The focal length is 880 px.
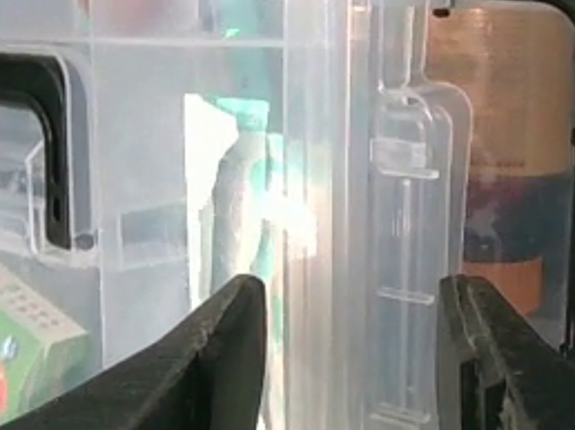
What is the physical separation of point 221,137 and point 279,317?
0.108ft

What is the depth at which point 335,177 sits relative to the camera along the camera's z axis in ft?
0.454

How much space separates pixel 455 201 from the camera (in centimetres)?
13.7

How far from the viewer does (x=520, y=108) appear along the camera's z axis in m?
0.205

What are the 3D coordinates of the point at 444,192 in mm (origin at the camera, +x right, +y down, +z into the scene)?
(25, -3, 136)

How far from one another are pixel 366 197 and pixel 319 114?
0.049 feet

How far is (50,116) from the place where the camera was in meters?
0.186

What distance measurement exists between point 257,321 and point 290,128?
1.25 inches

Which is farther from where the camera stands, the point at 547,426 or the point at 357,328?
the point at 357,328

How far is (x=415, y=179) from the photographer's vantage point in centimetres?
13.6

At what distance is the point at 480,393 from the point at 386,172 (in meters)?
0.054

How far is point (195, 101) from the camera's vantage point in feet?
0.516

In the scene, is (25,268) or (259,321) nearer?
(259,321)

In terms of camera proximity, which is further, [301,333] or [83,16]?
[83,16]

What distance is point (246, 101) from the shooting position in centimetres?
14.8

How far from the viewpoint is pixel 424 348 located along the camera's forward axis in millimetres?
150

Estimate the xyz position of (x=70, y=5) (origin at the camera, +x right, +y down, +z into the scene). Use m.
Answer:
(-0.042, -0.041, 0.176)

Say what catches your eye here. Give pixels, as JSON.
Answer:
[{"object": "clear clasp", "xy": [400, 161]}]
